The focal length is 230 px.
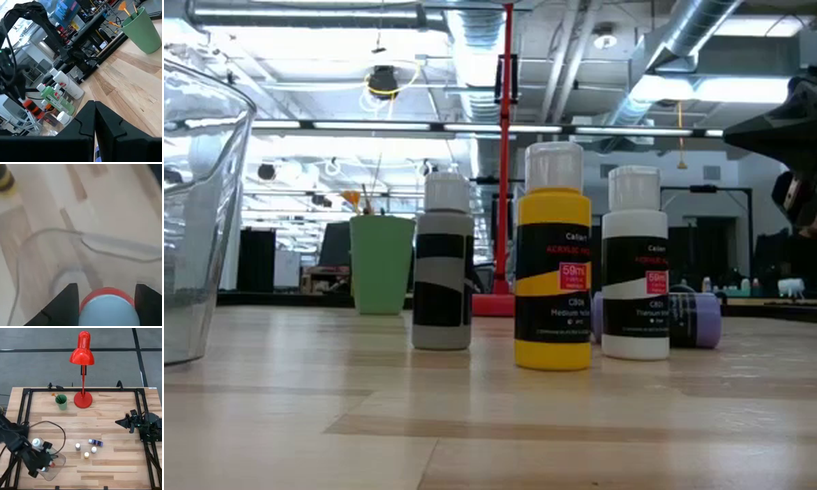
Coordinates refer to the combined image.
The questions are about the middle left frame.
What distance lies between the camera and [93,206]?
0.312 m

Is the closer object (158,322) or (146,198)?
(158,322)

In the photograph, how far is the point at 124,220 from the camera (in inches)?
11.96

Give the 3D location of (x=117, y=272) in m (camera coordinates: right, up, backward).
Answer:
(0.046, -0.035, -0.286)

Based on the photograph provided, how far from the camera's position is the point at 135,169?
32.2 centimetres

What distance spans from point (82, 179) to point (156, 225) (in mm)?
121

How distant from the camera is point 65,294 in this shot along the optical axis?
0.298ft

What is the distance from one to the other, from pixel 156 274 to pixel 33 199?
0.194m

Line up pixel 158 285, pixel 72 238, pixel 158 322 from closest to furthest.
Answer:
pixel 158 322 < pixel 158 285 < pixel 72 238

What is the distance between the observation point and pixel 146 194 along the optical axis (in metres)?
0.311

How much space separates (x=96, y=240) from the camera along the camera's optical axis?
29.9 cm

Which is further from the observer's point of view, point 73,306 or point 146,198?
point 146,198

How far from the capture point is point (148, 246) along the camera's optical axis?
0.292 meters

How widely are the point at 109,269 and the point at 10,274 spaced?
12.8cm

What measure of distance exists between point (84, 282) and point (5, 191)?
16.0 cm

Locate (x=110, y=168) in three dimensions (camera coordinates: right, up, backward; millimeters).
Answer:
(43, 109, -325)

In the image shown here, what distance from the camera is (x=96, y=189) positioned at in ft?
1.044
